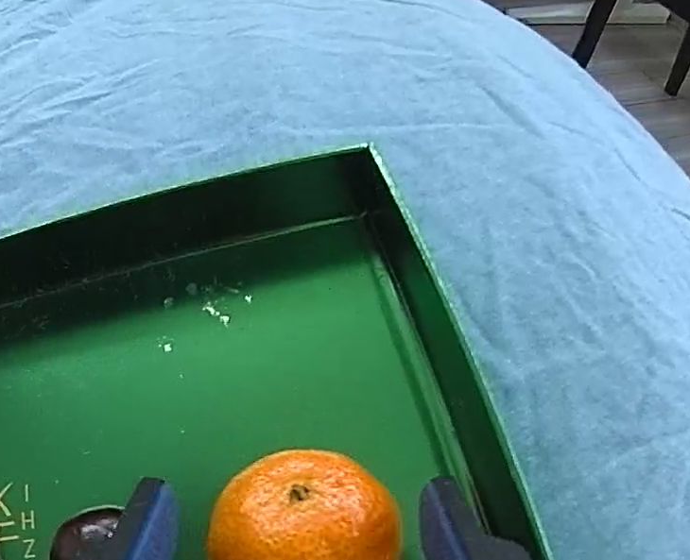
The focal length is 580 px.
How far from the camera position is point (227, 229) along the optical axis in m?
0.207

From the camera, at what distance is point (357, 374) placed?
0.178 m

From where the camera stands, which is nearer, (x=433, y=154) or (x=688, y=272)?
(x=688, y=272)

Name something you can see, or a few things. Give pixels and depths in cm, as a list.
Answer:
- tray (436, 292): 16.1 cm
- large mandarin (303, 540): 11.4 cm

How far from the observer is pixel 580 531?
141 mm

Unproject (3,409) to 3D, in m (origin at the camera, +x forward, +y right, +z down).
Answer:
(0.172, -0.117, 0.043)

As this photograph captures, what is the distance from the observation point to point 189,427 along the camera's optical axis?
168 millimetres

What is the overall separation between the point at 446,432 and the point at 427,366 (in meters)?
0.022

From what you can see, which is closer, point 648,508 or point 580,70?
point 648,508

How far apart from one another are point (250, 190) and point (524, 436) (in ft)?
0.394

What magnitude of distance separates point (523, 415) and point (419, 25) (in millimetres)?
245

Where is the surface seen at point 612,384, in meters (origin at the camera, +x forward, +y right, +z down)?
(0.165, 0.083, 0.031)

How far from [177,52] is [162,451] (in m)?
0.233

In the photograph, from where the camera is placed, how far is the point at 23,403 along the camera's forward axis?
173 millimetres

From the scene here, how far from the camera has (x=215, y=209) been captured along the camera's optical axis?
199 millimetres

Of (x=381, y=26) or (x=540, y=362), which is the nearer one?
(x=540, y=362)

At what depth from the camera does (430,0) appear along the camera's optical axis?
1.143 ft

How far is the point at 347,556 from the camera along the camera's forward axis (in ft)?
0.371
